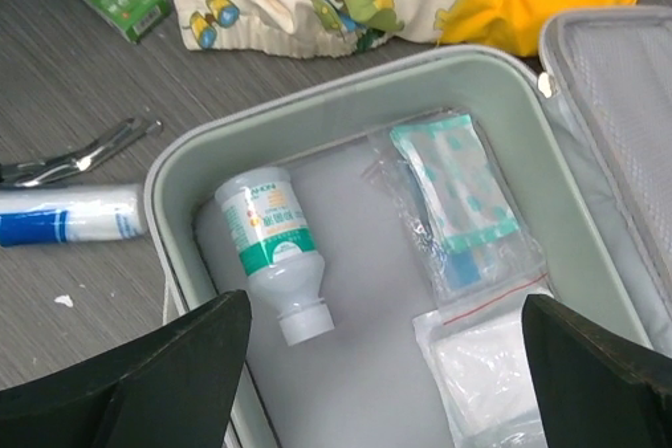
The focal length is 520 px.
[request] please estimate depth for the white bottle at (282, 261)
[cm] Roughly is fine. Write numbers in words.
[reply] Twenty-nine centimetres
[request] Do you know how wide the white bottle at (282, 261) is? [cm] Roughly is fine. Write numbers in words.
[reply] Four centimetres
[request] How long would the white bottle at (282, 261) be if I held it up to a ruler? [cm] Roughly is fine. Write numbers in words.
[reply] Ten centimetres
